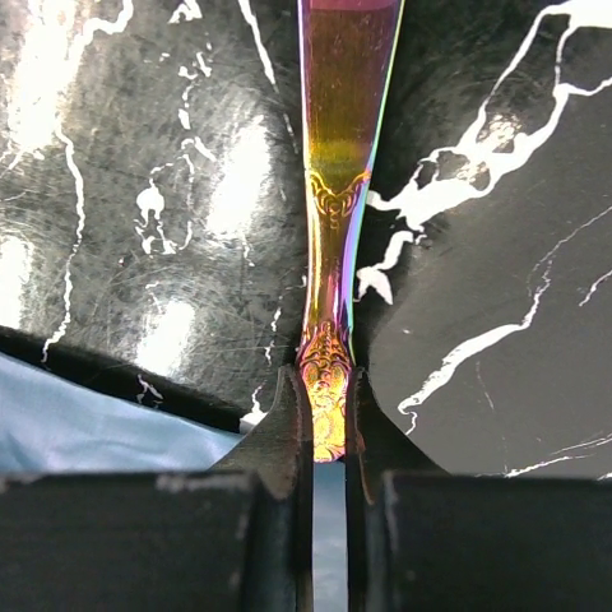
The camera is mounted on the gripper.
How far away is the iridescent utensil from the hand's fingertips? A rough figure will do.
Answer: About 92 mm.
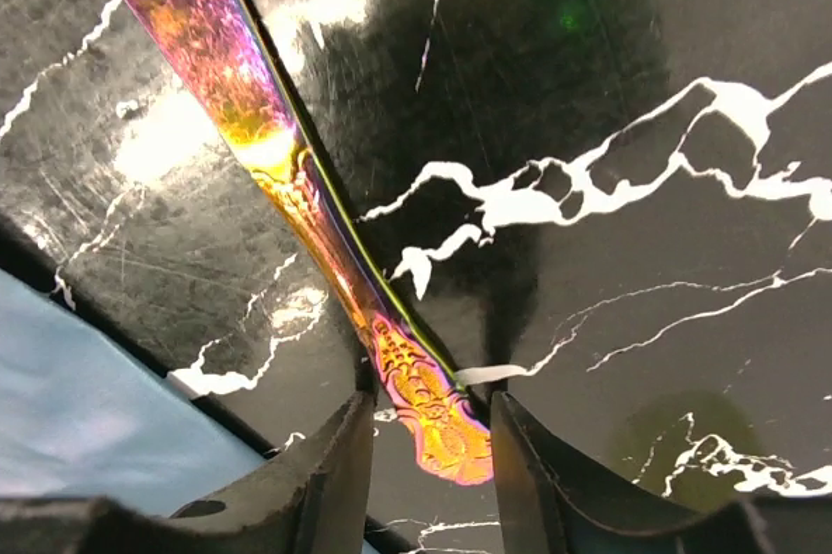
How far away is the iridescent utensil from the hand's fingertips? A rough figure will do.
Answer: About 97 mm.
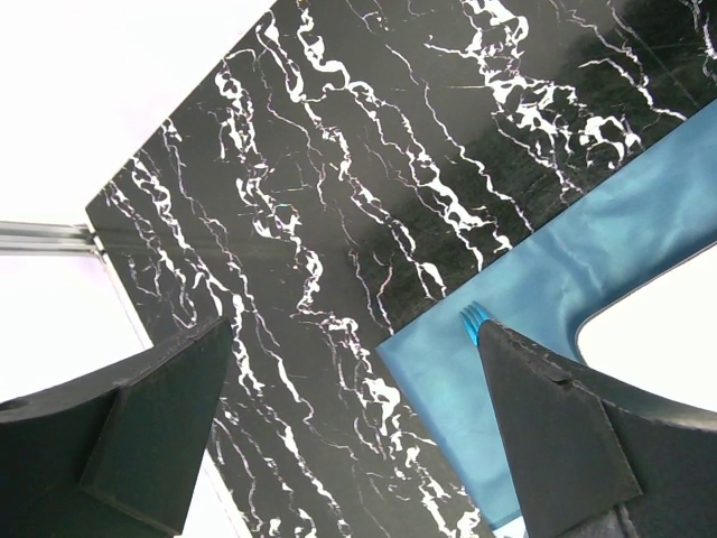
How far away is the fork from the hand's fingertips? A rough figure will do.
Answer: About 267 mm.
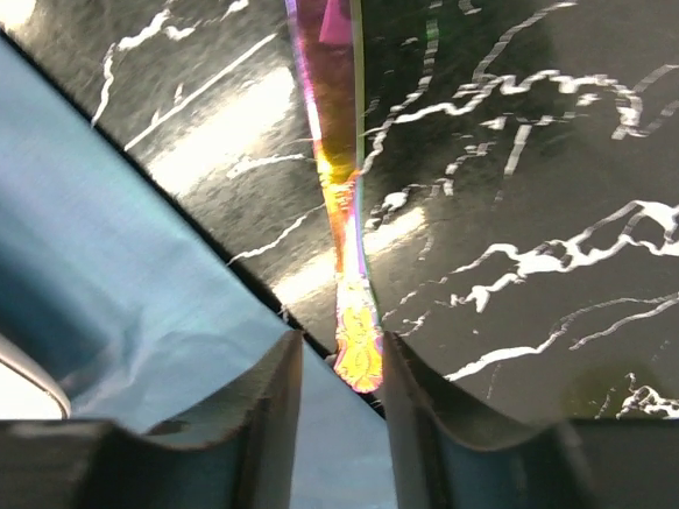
How far away is the iridescent utensil from the hand's fingertips? A rough figure will do.
Answer: About 98 mm.
